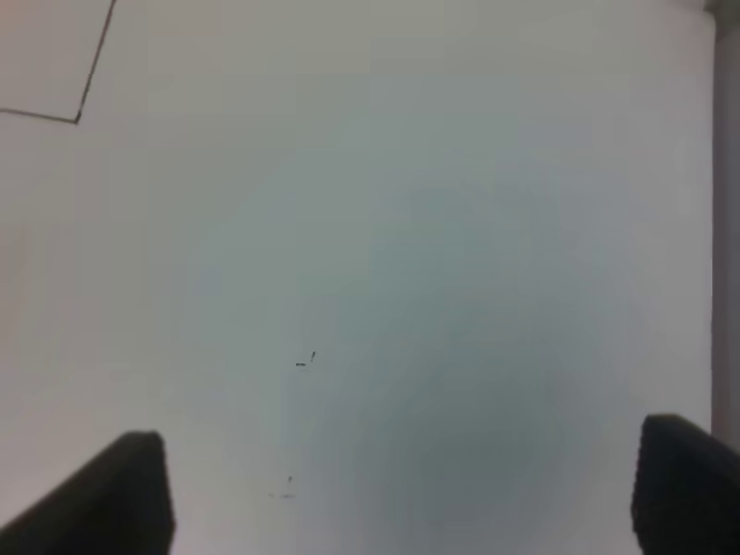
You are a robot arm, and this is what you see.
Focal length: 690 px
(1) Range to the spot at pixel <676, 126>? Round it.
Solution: 57 centimetres
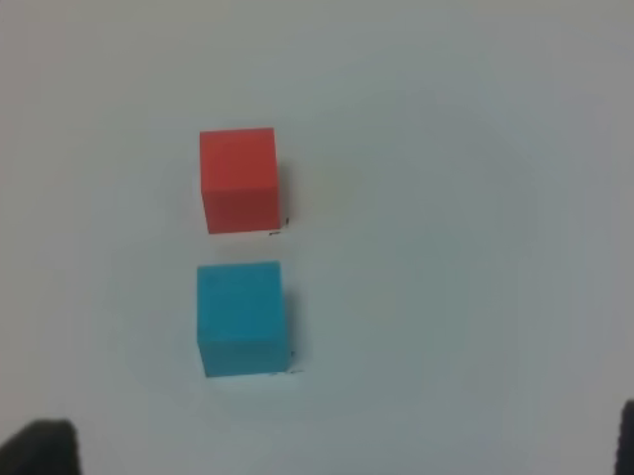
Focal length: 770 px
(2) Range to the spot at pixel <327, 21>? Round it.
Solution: 53 centimetres
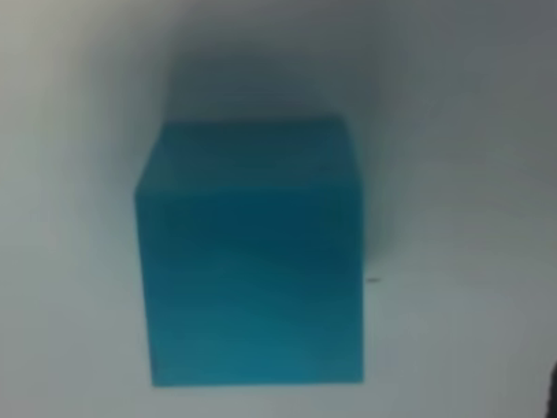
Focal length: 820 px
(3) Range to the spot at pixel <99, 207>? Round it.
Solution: 19 centimetres
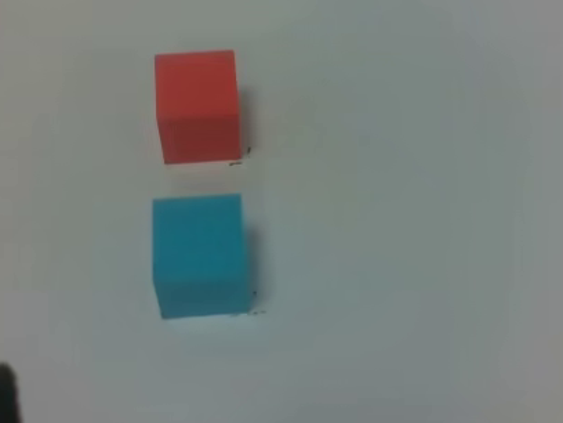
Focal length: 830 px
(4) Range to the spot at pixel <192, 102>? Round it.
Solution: 40 centimetres
